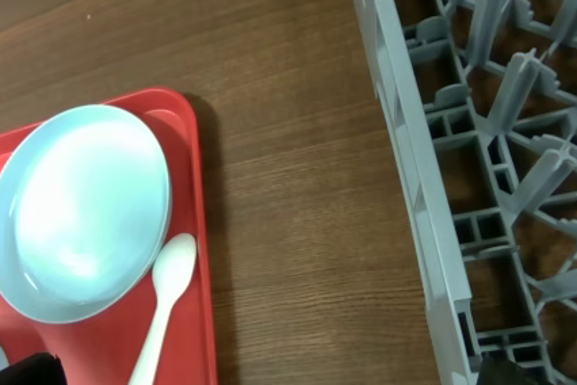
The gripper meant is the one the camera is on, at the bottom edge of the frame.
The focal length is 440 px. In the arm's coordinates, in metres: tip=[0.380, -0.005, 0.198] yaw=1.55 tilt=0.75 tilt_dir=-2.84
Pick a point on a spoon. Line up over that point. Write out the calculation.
Spoon: pixel (178, 256)
Where the gripper would land: (357, 350)
Error right in the image ~ -0.128 m
Error up in the image ~ 0.065 m
Image right, in the arm's axes = (cos(yaw), sin(yaw)) = (cos(1.55), sin(1.55)) = (0.021, 1.000)
Image up, in the arm's axes = (-sin(yaw), cos(yaw)) = (-1.000, 0.021)
Move = error right * image right + error up * image up = -0.128 * (0.021, 1.000) + 0.065 * (-1.000, 0.021) = (-0.068, -0.127) m
New position = tip + move = (0.380, -0.005) + (-0.068, -0.127) = (0.312, -0.132) m
Distance to move = sqrt((-0.068)**2 + (-0.127)**2) = 0.144 m
Lined up before moving (within 0.02 m)? 0.144 >= 0.02, so no
